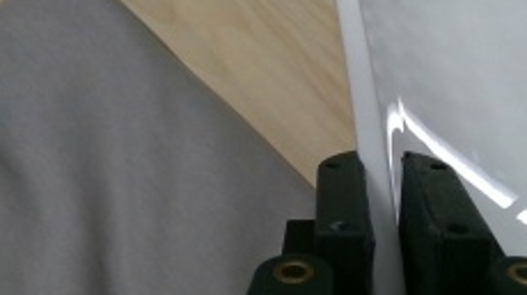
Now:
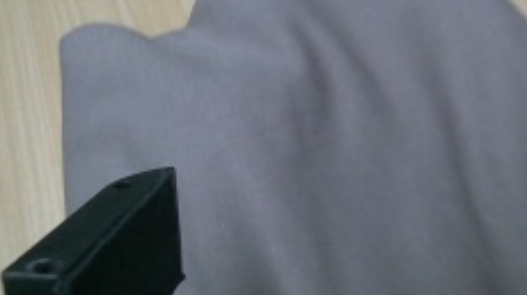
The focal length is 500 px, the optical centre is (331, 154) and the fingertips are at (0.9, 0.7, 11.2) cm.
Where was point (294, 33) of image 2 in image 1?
out of view
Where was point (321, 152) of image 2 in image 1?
out of view
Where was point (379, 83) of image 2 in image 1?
[26, 184]
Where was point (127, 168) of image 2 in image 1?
out of view
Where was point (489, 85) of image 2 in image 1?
[137, 161]
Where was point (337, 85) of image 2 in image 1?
out of view
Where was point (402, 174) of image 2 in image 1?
[34, 284]
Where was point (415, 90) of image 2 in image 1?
[66, 182]
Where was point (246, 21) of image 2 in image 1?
out of view
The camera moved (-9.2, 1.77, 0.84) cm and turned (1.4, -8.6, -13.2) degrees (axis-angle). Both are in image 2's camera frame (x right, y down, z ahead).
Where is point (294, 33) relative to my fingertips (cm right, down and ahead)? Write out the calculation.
Match in image 1: out of view, so can't triangulate
Depth: about 17.0 cm
Right of the camera = (x - centre x) * depth / focal length = (294 - 331) * 17.0 / 500 = -1.3 cm
Down from the camera = (y - centre y) * depth / focal length = (33 - 154) * 17.0 / 500 = -4.1 cm
From the fingertips = (right, down, depth) - fingertips = (-1.3, -4.1, 17.0) - (0.9, 0.7, 11.2) = (-2.2, -4.8, 5.8) cm
If I closed now, would that point be between the fingertips? no
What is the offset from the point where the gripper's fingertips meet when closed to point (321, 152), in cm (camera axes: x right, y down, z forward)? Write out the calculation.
Match in image 1: out of view, so can't triangulate
Depth: about 14.6 cm
Right of the camera = (x - centre x) * depth / focal length = (321 - 331) * 14.6 / 500 = -0.3 cm
Down from the camera = (y - centre y) * depth / focal length = (152 - 154) * 14.6 / 500 = -0.1 cm
From the fingertips = (right, down, depth) - fingertips = (-0.3, -0.1, 14.6) - (0.9, 0.7, 11.2) = (-1.2, -0.8, 3.4) cm
If I closed now, would that point be between the fingertips? no
